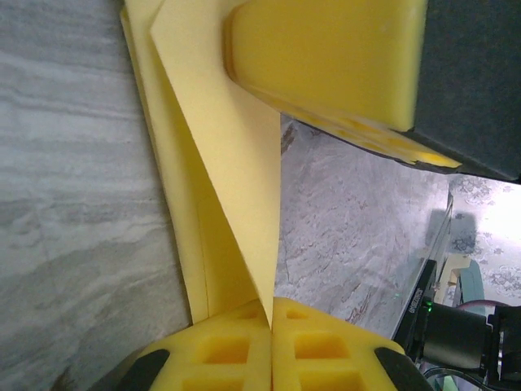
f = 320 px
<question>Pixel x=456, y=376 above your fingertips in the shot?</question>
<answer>No</answer>
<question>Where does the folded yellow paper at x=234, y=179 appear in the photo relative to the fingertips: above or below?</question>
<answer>Above</answer>
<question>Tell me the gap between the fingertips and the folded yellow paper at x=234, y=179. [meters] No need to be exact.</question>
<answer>Approximately 0.04 m</answer>
